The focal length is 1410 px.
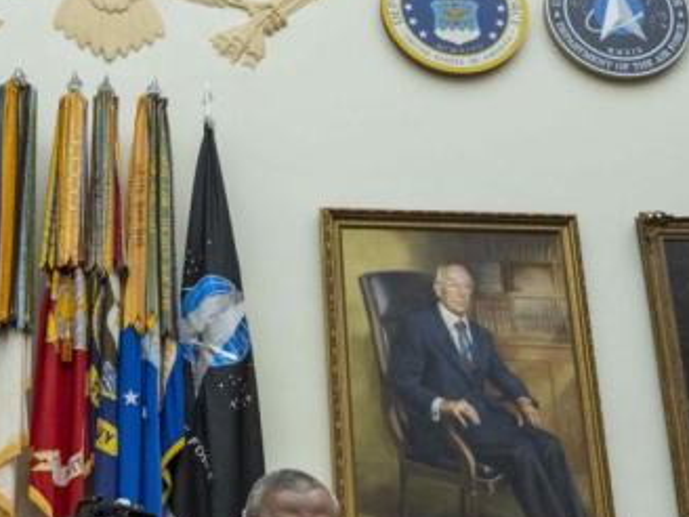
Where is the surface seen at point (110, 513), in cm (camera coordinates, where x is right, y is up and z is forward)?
(-72, -79, 430)

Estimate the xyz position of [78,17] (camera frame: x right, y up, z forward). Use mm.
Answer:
(-1307, 1185, 6895)

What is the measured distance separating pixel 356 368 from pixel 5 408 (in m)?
1.60

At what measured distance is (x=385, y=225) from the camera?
22.3 feet

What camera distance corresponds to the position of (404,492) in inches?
248

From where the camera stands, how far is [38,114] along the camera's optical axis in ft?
21.7

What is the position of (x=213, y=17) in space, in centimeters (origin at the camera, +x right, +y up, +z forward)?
(-66, 120, 707)

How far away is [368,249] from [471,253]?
1.62ft

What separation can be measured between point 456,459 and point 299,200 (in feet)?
4.66

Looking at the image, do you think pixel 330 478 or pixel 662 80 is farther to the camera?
pixel 662 80

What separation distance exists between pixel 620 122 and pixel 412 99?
3.42 feet

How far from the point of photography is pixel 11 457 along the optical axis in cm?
591

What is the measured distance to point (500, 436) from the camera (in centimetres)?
650

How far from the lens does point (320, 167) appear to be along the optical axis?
6887 mm

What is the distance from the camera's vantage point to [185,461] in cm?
614

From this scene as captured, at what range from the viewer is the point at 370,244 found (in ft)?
22.1

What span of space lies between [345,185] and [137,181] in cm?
102

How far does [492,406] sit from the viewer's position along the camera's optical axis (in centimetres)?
654

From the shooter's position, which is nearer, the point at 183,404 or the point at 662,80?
the point at 183,404

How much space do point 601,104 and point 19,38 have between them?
290 cm
